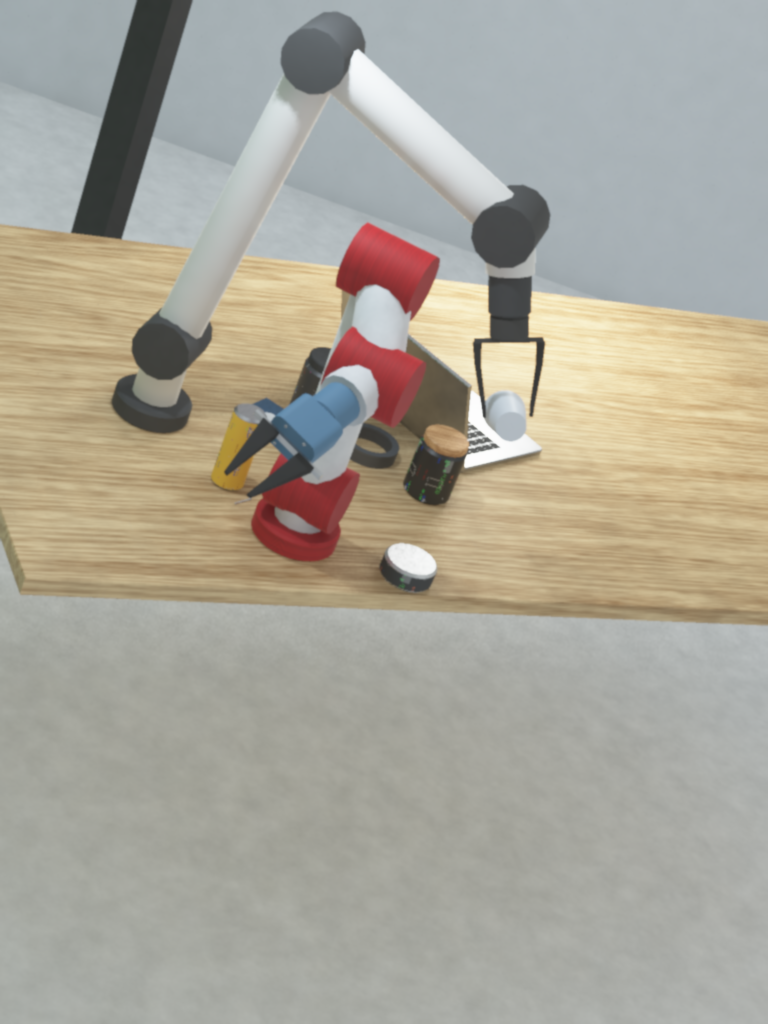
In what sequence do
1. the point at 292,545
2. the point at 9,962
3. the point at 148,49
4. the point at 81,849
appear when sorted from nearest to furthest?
1. the point at 292,545
2. the point at 9,962
3. the point at 81,849
4. the point at 148,49

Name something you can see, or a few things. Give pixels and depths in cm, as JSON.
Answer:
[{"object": "can", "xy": [408, 568], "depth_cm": 316.0}]

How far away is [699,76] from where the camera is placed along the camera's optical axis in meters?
6.095

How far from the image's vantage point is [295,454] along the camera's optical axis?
9.071ft

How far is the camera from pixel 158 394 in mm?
3296

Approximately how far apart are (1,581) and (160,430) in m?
1.107

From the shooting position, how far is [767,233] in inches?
248.60

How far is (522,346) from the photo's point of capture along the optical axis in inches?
157.92

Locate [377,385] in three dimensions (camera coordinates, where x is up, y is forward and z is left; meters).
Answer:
(0.172, 2.848, 0.009)

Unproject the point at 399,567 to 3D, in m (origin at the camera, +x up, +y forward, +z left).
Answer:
(-0.084, 3.155, -0.023)

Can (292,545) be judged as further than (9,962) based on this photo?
No

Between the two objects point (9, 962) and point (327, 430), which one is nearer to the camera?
point (327, 430)

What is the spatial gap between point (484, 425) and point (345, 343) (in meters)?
0.843

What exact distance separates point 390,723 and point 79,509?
4.646 ft

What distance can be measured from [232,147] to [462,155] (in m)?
3.427

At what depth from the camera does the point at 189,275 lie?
10.468 feet

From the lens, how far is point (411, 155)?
9.922 feet

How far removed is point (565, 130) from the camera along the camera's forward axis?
20.407 ft
